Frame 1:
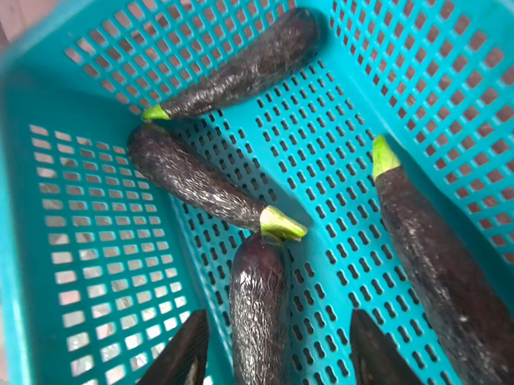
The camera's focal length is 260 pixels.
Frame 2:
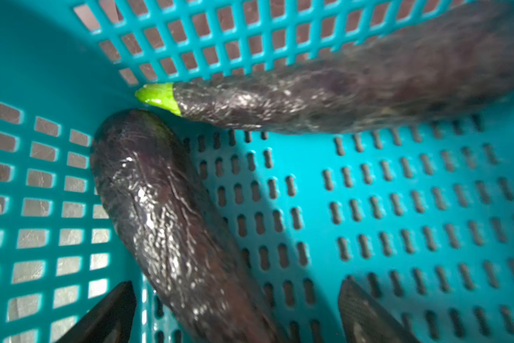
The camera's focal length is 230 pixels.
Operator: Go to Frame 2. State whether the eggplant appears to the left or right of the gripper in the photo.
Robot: left
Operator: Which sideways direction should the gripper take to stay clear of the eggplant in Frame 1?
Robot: left
